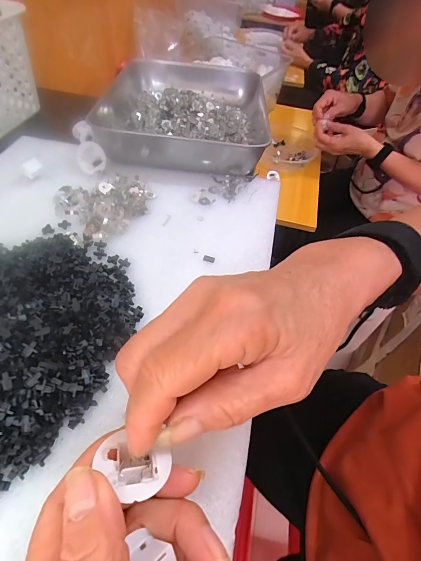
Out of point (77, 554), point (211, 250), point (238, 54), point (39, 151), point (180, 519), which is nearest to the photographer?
point (77, 554)

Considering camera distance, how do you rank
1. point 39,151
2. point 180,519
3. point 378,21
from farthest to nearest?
point 378,21 > point 39,151 > point 180,519

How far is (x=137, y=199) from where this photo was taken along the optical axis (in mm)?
328

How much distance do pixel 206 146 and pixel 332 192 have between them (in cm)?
85.2

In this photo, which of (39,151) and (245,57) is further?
(245,57)

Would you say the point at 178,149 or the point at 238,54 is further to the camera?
the point at 238,54

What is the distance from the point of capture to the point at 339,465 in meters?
0.296

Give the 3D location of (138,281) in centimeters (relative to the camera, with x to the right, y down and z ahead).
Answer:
(-6.0, 0.1, 26.9)

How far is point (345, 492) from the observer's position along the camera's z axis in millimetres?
277

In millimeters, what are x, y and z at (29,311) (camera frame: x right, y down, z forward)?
(-124, 21, 221)

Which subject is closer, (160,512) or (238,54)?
(160,512)

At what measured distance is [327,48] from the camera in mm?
1593

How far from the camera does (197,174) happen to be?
371 millimetres

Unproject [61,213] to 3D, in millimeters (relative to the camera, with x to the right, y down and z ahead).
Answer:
(-142, -64, 309)

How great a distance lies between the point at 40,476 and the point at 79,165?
29.8 cm

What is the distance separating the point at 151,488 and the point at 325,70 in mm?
1579

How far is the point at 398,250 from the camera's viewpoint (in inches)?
7.26

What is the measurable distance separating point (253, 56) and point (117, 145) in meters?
1.209

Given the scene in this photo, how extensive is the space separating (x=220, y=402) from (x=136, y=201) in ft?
0.793

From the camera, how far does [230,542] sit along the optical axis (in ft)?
0.581

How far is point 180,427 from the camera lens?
142 millimetres

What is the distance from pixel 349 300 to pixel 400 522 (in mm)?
187

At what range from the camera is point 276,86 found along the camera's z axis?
1.013 m
